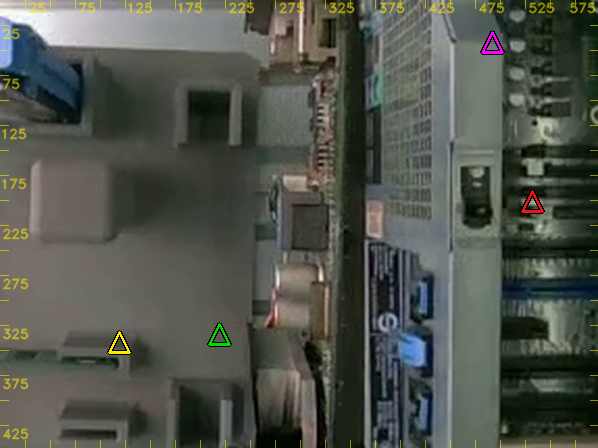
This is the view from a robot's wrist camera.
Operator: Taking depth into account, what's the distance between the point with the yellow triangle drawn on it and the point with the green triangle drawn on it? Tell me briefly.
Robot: Estimated: 2.1 inches.
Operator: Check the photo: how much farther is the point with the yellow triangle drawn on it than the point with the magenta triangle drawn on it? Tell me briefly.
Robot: Approximately 5.7 inches.
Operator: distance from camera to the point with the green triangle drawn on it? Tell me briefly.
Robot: Maybe 16.9 inches.
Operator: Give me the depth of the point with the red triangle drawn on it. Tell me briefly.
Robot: Close to 16.6 inches.
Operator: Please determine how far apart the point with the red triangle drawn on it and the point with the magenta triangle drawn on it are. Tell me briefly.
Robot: ~6.8 inches
